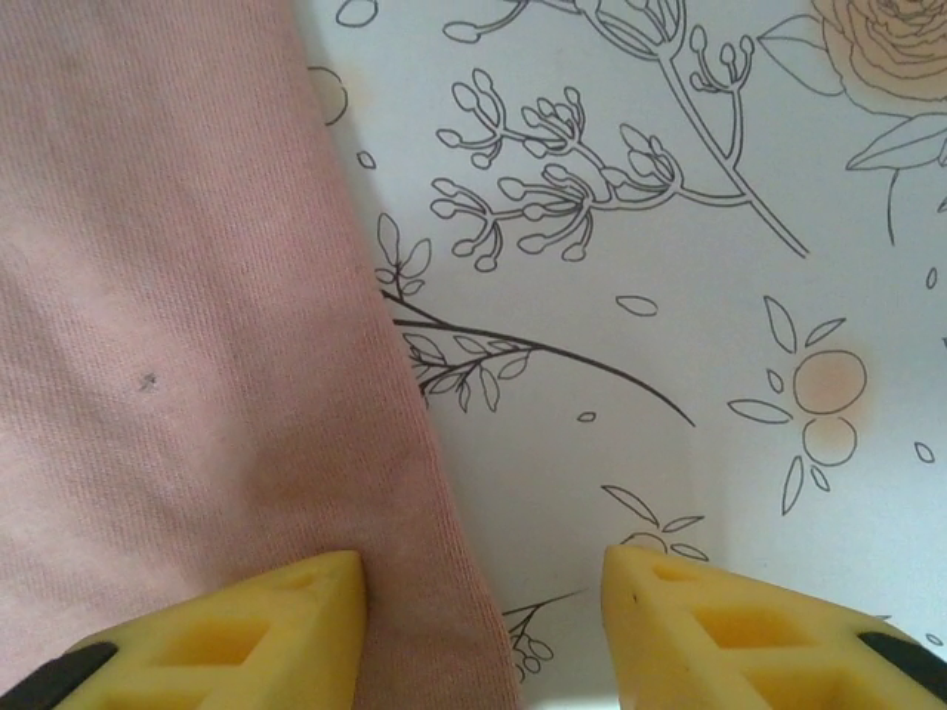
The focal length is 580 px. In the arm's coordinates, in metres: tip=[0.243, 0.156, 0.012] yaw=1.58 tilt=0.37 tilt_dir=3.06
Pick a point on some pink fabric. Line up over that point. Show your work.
Pink fabric: pixel (215, 425)
Spot straight below the gripper: (485, 574)
Offset right in the picture ≈ -0.042 m
Offset up in the picture ≈ 0.026 m
Picture right, in the arm's axes = (cos(yaw), sin(yaw)) = (cos(1.58), sin(1.58)) = (-0.009, 1.000)
Picture up, in the arm's axes = (-sin(yaw), cos(yaw)) = (-1.000, -0.009)
Move = offset right * picture right + offset up * picture up = -0.042 * (-0.009, 1.000) + 0.026 * (-1.000, -0.009) = (-0.026, -0.042) m
New position = tip + move = (0.243, 0.156) + (-0.026, -0.042) = (0.217, 0.114) m
Length of the move = sqrt((-0.026)^2 + (-0.042)^2) = 0.049 m
Lined up to begin with (within 0.02 m)? 0.049 >= 0.02, so no
